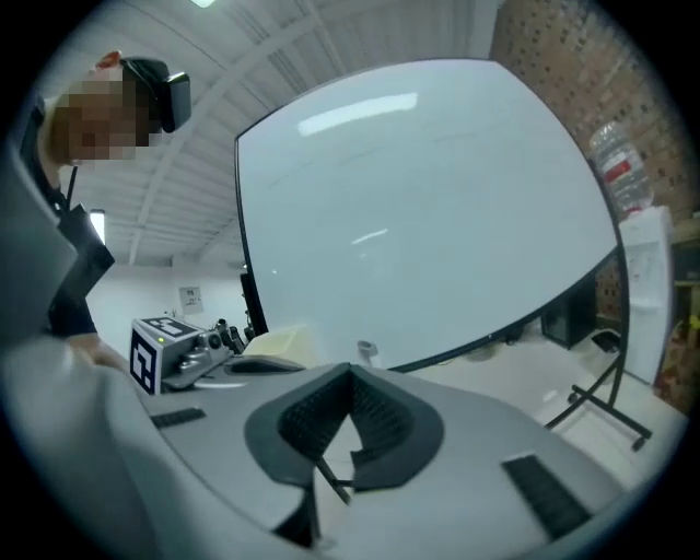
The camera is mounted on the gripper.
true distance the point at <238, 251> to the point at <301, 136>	3776mm.
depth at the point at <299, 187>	348mm.
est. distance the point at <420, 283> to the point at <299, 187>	336mm.
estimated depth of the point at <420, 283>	288mm.
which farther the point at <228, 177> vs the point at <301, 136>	The point at <228, 177>.
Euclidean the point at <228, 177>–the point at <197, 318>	2843mm.
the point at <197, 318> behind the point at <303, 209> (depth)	2306mm.
